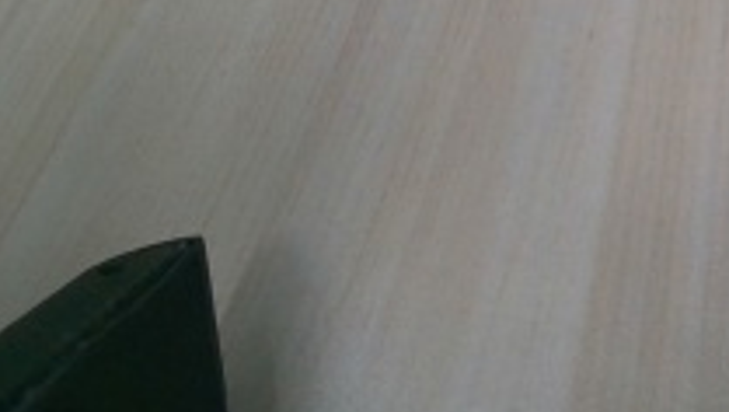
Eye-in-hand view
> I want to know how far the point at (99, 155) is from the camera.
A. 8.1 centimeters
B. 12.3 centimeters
B
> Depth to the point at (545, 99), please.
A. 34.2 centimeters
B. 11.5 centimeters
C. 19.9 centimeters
B
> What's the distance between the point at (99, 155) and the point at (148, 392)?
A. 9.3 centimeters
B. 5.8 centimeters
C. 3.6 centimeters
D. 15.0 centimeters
B
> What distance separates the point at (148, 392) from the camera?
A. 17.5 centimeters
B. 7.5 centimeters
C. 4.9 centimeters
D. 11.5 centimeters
B
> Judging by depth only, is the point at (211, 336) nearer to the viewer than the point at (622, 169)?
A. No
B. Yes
B
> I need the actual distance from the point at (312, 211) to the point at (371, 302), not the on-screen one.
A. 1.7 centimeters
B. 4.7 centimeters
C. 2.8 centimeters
A
